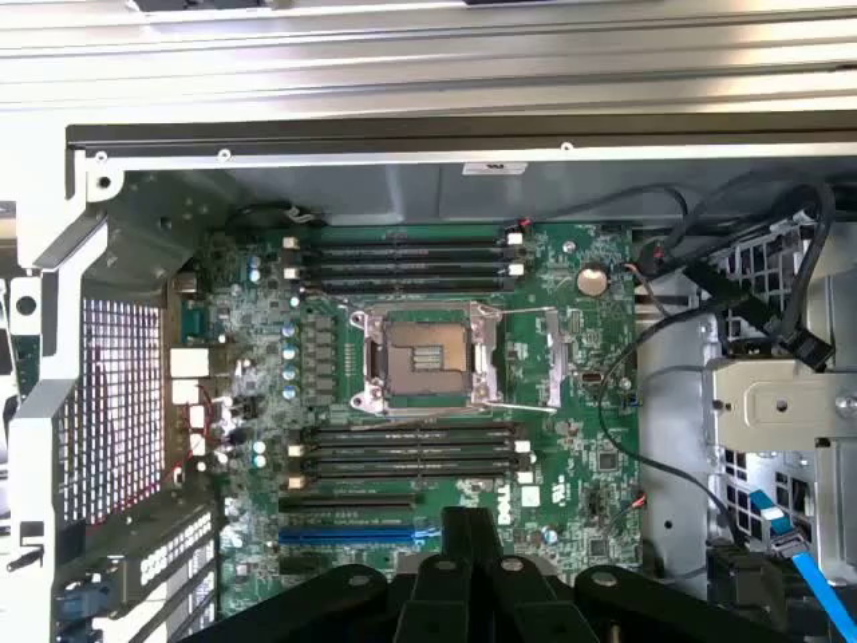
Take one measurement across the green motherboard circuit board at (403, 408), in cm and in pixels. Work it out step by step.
Physical span ≈ 25.5 cm
Opposite edges: (220, 424), (595, 393)
Span in pixels = √((595 - 220)² + (424 - 393)²) = 376 px
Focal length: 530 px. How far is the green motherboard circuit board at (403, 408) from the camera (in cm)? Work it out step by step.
Depth = focal length · physical span / span in pixels = 530 · 25.5 / 376 = 35.9 cm
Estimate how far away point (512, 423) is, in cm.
35.4
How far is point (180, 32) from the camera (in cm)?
38.5
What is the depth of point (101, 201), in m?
0.218
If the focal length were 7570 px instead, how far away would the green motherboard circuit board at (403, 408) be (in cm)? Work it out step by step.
Depth = focal length · physical span / span in pixels = 7570 · 25.5 / 376 = 513.4 cm
